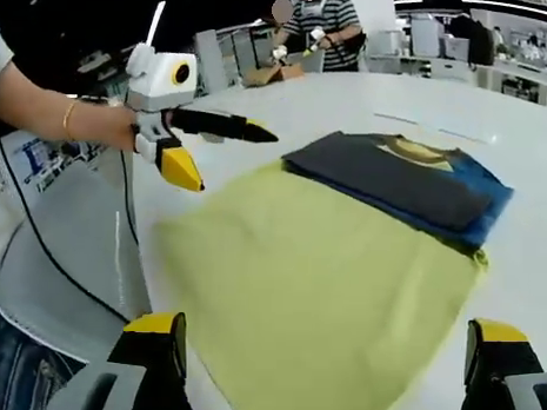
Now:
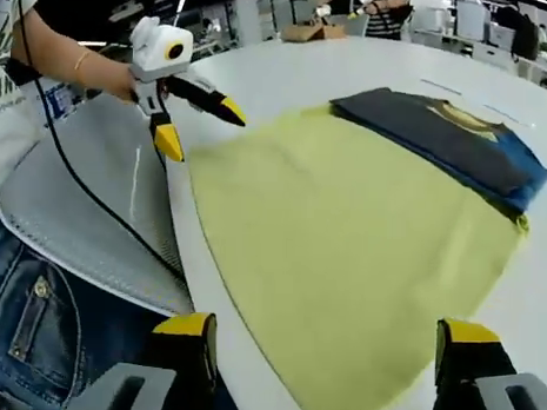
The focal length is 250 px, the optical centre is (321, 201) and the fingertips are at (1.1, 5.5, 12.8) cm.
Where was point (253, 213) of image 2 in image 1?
[215, 288]
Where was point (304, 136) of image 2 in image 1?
[257, 199]
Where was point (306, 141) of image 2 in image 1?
[260, 205]
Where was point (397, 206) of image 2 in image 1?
[346, 265]
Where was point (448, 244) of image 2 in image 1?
[401, 295]
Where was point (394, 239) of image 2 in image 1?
[345, 300]
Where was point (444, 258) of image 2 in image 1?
[396, 310]
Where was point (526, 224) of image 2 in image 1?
[484, 258]
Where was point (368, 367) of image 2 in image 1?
out of view
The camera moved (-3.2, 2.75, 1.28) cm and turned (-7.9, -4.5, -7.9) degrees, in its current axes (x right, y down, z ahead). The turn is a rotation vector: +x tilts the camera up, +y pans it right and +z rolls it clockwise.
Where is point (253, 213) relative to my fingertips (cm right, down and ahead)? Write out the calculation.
Same point in image 1: (215, 288)
Lens distortion: too large to triangulate
Estimated depth ~ 23.3 cm
Right of the camera ~ -6.6 cm
Down from the camera ~ 1.1 cm
Offset = (right, down, depth) - fingertips = (-6.6, 1.1, 23.3) - (1.1, 5.5, 12.8) = (-7.7, -4.4, 10.5) cm
Between the fingers? no
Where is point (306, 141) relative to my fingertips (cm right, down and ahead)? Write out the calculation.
Same point in image 1: (260, 205)
Lens distortion: small
Without the rotation = (260, 205) rotated by (7.9, 4.5, 7.9) degrees = (282, 164)
Shift in x = 282 - 306 = -24 px
Pixels from centre = 282 - 321 = -39 px
Depth = (focal length * move right - pixels from centre * move ahead) / shift = (250 * (-3.2) - (-39) * 1.28) / (-24) = (-800 - (-49.92)) / (-24) = -750.08 / (-24) = 31.3 cm
Right of the camera ~ -2.0 cm
Down from the camera ~ -7.7 cm
Offset = (right, down, depth) - fingertips = (-2.0, -7.7, 31.3) - (1.1, 5.5, 12.8) = (-3.1, -13.2, 18.5) cm
Between the fingers? no
